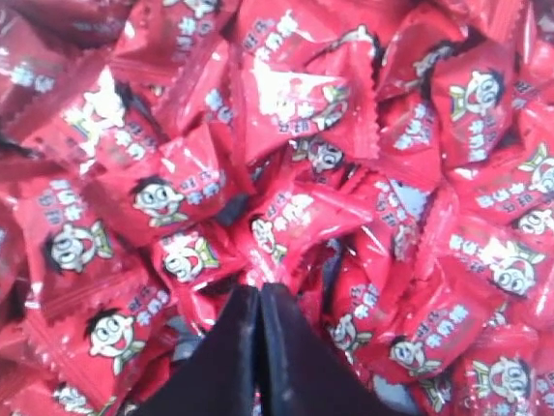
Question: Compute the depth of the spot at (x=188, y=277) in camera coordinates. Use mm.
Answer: Approx. 139 mm.

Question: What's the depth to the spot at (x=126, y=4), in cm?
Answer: Approx. 12 cm.

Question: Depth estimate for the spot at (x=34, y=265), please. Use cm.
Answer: Approx. 12 cm.

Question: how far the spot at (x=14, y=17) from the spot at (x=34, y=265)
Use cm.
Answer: Approx. 6 cm.

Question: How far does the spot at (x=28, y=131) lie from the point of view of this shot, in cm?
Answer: Approx. 12 cm.

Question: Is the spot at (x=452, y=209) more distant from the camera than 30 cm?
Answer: Nope.

